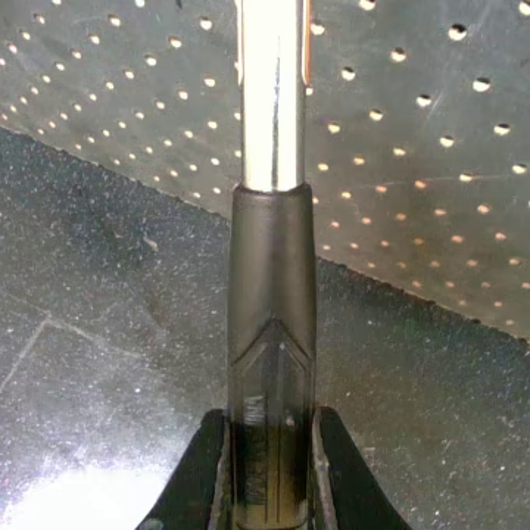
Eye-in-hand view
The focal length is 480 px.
(1) Work out where to send the fingers, relative to themselves, to reach the pegboard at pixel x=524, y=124. Reply in plain English.
Solution: Getting the fingertips onto the pegboard requires moving 75 mm to the right, 44 mm up and 76 mm forward.
